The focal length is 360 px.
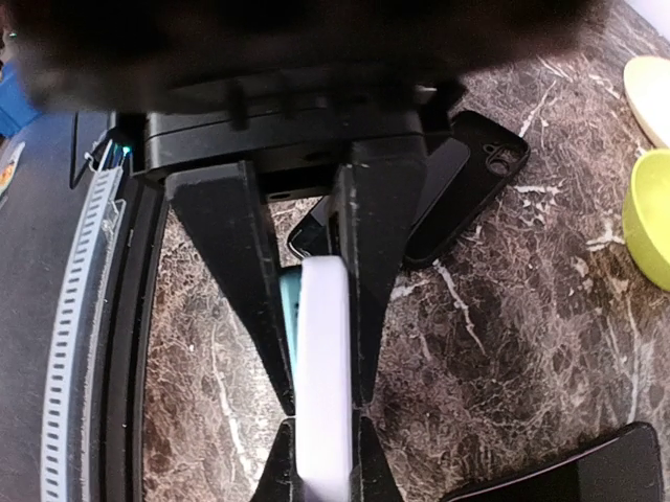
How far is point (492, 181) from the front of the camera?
251mm

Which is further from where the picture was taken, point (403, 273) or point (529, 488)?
point (403, 273)

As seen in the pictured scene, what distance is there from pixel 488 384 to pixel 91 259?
35.4 cm

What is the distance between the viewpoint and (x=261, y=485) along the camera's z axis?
6.4 cm

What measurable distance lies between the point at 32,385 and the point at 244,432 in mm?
236

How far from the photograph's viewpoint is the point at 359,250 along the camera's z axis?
9.0 centimetres

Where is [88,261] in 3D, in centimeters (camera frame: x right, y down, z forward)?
(-23.4, 1.0, 30.2)

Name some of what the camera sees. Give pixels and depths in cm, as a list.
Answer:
- phone case [484, 173]: 25.5 cm

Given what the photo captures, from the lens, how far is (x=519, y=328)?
205 millimetres

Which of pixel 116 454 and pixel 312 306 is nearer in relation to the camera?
pixel 312 306

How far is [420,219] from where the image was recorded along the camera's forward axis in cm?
23.7

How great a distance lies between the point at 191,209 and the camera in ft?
0.264

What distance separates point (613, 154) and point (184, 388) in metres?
0.408

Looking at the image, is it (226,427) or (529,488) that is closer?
(529,488)

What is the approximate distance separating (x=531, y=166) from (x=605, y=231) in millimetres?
81

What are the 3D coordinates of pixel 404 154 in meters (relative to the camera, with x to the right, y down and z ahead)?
(0.019, -0.024, 0.083)

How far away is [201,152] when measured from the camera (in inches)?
3.08

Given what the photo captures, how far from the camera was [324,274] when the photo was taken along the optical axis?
0.086 metres
